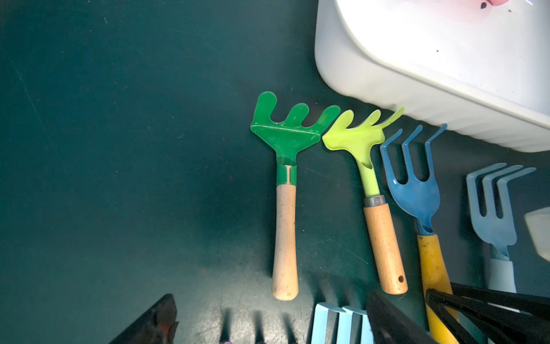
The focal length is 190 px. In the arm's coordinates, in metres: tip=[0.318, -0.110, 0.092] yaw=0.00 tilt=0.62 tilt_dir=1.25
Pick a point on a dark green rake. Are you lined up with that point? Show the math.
Dark green rake: pixel (286, 232)
Where the gripper would land if it went straight down: (253, 249)
Gap right in the image ≈ 0.024 m
Gap up in the image ≈ 0.016 m
Image right, in the arm's axes = (cos(yaw), sin(yaw)) = (cos(0.00), sin(0.00)) = (1.000, 0.000)
Image up, in the arm's axes = (-sin(yaw), cos(yaw)) = (0.000, 1.000)
Move = gap right × image right + gap up × image up = 0.024 × (1.000, 0.000) + 0.016 × (0.000, 1.000) = (0.024, 0.016) m
Target = tip + move = (0.318, -0.110) + (0.024, 0.016) = (0.342, -0.094) m
Distance to move = √(0.024² + 0.016²) = 0.029 m
Lined up (within 0.02 m)? 0.029 ≥ 0.02, so no
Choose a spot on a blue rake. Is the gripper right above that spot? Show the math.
Blue rake: pixel (417, 196)
Where the gripper would land if it went straight down: (253, 249)
Gap right in the image ≈ 0.176 m
Gap up in the image ≈ 0.045 m
Image right, in the arm's axes = (cos(yaw), sin(yaw)) = (cos(0.00), sin(0.00)) = (1.000, 0.000)
Image up, in the arm's axes = (-sin(yaw), cos(yaw)) = (0.000, 1.000)
Move = gap right × image right + gap up × image up = 0.176 × (1.000, 0.000) + 0.045 × (0.000, 1.000) = (0.176, 0.045) m
Target = tip + move = (0.318, -0.110) + (0.176, 0.045) = (0.494, -0.065) m
Distance to move = √(0.176² + 0.045²) = 0.182 m
Lined up (within 0.02 m)? 0.182 ≥ 0.02, so no
